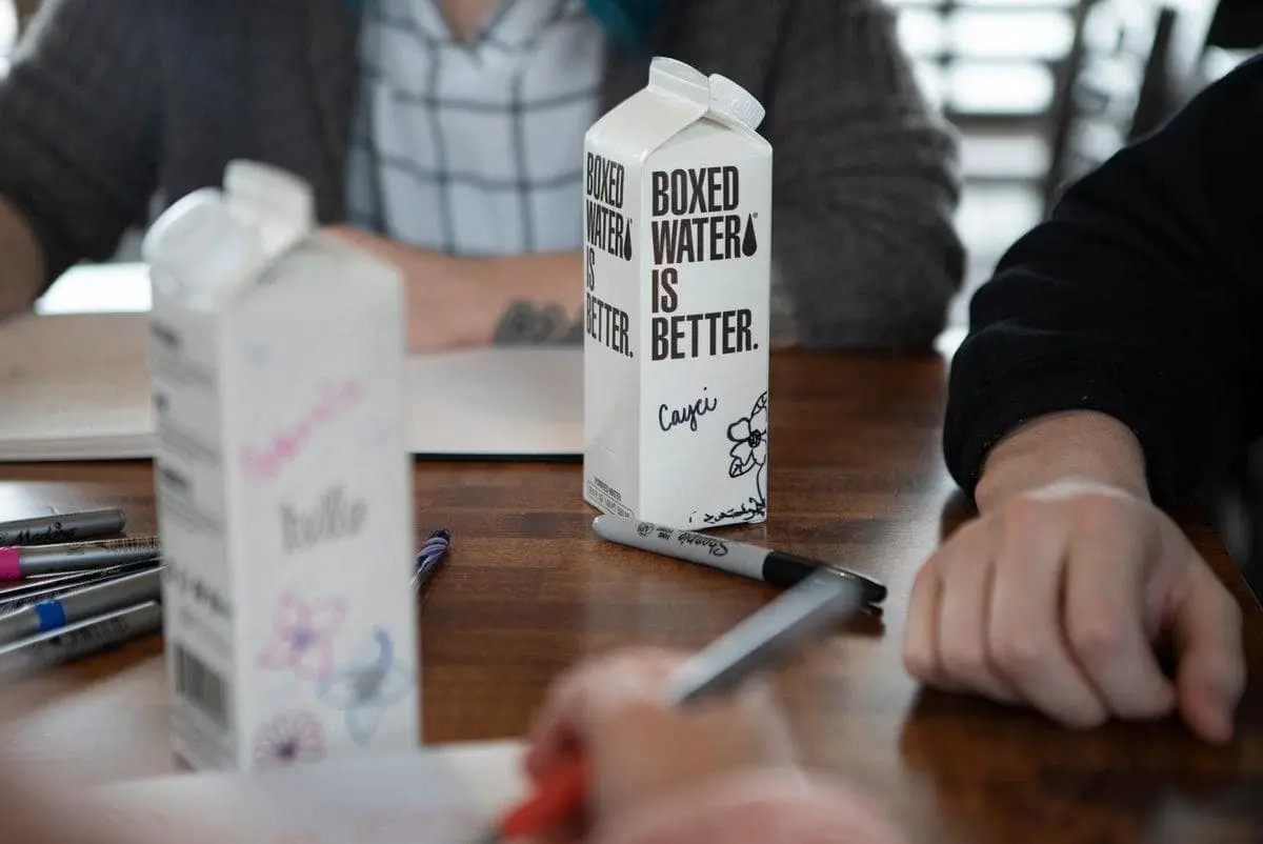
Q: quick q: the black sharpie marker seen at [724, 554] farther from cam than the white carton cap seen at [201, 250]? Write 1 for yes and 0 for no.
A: 1
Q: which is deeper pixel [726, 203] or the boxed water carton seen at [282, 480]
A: Pixel [726, 203] is further.
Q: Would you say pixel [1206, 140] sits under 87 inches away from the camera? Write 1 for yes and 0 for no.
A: 1
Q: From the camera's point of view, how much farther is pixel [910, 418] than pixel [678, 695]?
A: By about 21 inches.
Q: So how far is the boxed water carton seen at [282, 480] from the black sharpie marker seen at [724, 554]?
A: 13 inches or so.
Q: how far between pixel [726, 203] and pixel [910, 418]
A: approx 12 inches
